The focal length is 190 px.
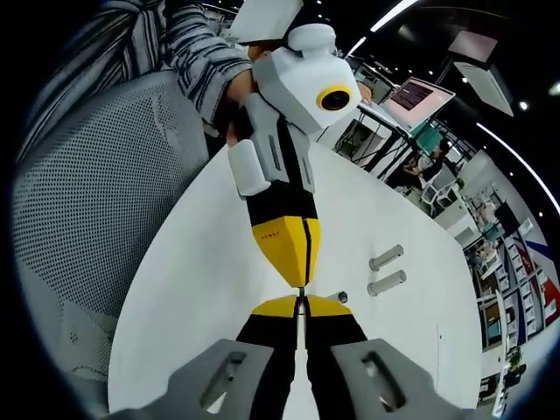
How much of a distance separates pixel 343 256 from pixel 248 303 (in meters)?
0.168

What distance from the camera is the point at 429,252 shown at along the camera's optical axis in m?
0.444

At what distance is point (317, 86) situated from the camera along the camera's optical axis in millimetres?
103

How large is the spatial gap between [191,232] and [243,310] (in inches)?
4.34

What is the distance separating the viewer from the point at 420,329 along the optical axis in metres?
0.252

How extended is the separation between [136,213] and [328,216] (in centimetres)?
30.1

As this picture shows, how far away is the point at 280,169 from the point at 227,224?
145 millimetres

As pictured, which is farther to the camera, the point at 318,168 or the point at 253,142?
the point at 318,168

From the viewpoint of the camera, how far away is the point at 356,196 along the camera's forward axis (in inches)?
16.26

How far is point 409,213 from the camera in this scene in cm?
52.5

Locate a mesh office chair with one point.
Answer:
(97,246)

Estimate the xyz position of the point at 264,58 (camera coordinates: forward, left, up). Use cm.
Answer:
(10.3, 2.1, 12.0)

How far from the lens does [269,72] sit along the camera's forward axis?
97 millimetres

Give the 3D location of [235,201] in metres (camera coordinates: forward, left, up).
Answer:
(0.257, 0.080, 0.017)

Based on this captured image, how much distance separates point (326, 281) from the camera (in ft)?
0.795

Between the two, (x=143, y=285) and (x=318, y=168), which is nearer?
(x=143, y=285)

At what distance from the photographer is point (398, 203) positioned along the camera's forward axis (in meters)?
0.518

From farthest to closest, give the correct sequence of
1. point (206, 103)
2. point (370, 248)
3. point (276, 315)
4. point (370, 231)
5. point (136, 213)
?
point (370, 231) → point (370, 248) → point (136, 213) → point (206, 103) → point (276, 315)
